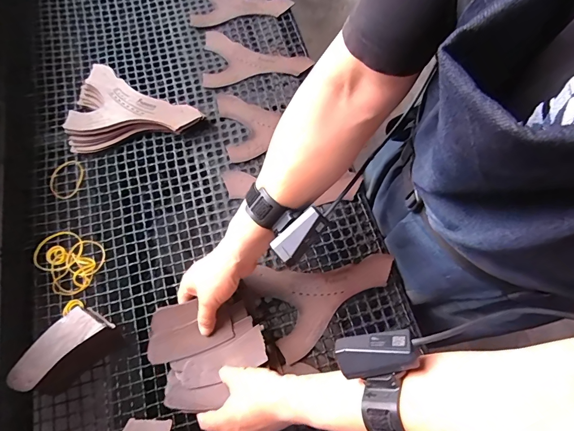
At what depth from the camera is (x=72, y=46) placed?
72.5cm

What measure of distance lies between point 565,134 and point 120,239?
585 mm

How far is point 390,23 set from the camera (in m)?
0.270

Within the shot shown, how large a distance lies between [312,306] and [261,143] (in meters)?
0.307

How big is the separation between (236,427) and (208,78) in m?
0.612

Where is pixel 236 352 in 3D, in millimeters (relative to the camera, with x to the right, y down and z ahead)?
(-68, 185, 476)

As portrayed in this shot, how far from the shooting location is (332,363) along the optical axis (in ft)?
1.663

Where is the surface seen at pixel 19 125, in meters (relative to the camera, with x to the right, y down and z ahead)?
(-0.484, -0.164, 0.636)

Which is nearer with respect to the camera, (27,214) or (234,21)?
(27,214)

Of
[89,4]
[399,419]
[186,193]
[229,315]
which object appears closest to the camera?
[399,419]

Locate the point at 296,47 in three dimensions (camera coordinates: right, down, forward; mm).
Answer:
(20, -356, 745)

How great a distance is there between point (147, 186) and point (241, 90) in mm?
265

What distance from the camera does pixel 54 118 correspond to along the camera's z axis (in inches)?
25.80

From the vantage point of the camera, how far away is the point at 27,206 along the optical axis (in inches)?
22.75

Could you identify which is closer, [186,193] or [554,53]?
[554,53]

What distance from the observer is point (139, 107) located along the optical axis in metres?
0.629

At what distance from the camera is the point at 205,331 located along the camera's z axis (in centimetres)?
46.8

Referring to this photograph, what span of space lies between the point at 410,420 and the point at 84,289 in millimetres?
486

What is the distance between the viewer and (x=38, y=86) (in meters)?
0.678

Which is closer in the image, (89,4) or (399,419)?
(399,419)

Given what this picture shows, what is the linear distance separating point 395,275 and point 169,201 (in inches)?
15.67

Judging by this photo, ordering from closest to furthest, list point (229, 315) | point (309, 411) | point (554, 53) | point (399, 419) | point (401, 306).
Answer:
point (554, 53)
point (399, 419)
point (309, 411)
point (229, 315)
point (401, 306)

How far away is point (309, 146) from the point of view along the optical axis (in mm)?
369
